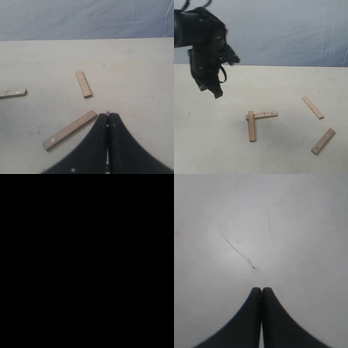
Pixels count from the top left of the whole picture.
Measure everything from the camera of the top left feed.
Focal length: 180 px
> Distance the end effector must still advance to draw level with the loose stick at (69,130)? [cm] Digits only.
17.6
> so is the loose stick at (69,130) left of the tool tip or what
Yes
